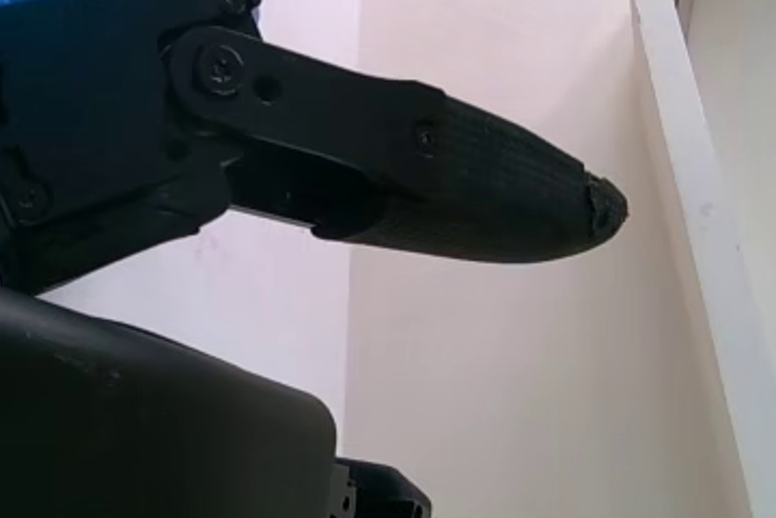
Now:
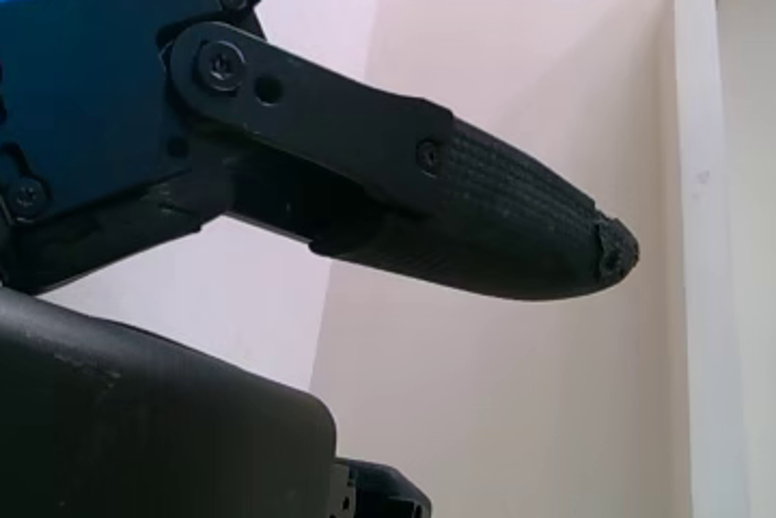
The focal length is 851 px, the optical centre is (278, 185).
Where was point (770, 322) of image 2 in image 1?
out of view
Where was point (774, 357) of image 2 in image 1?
out of view
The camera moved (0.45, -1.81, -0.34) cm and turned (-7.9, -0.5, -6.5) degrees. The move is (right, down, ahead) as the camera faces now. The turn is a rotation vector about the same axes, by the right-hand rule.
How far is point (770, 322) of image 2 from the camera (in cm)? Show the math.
Same point in image 1: out of view, so can't triangulate
Estimated depth ≈ 42.0 cm
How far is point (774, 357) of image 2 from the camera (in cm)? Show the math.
Same point in image 1: out of view, so can't triangulate
Estimated depth ≈ 41.3 cm
